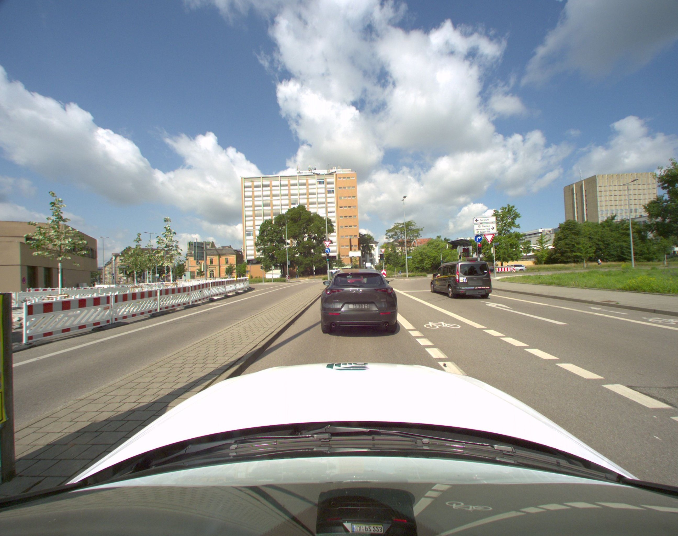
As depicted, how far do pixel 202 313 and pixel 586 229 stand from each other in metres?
87.7

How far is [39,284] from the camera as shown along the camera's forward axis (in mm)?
21219

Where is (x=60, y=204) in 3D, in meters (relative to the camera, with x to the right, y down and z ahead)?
(-14.17, -3.07, 12.70)

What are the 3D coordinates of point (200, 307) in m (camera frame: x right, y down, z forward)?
(-6.98, 1.96, 12.35)

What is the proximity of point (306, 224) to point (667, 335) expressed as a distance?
69.2 m

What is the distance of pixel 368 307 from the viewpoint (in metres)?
5.72

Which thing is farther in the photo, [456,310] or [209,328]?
[456,310]

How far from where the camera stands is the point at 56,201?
12.5m

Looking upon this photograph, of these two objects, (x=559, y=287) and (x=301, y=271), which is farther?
(x=301, y=271)

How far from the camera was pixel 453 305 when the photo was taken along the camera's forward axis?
397 inches

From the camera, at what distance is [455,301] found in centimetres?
1127

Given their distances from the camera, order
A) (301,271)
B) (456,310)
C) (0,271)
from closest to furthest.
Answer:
1. (456,310)
2. (0,271)
3. (301,271)

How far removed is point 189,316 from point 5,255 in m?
20.8

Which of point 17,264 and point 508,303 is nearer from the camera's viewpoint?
point 508,303

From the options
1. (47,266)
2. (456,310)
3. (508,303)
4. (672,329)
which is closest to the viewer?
(672,329)

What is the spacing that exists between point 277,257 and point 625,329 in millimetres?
62512

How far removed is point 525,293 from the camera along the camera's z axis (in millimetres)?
13500

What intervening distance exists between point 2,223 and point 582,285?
4681 centimetres

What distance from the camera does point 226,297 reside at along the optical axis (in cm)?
1676

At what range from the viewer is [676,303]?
8180mm

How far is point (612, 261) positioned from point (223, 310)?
7872 centimetres

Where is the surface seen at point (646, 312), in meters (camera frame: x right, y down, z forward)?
(9.18, 1.38, 7.70)

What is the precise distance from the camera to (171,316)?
32.2 feet
